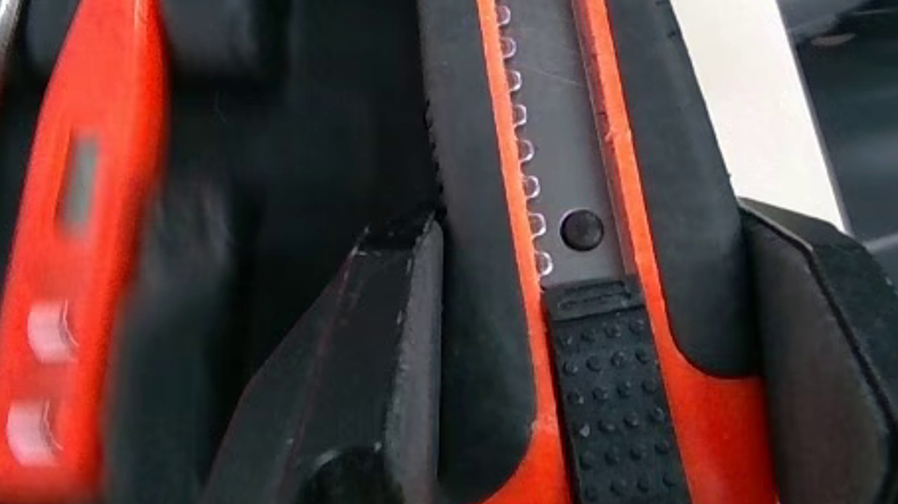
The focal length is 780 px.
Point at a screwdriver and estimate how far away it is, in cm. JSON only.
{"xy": [93, 174], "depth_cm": 11.5}
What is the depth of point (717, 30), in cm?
14.8
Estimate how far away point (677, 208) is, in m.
0.096
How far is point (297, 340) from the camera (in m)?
0.078
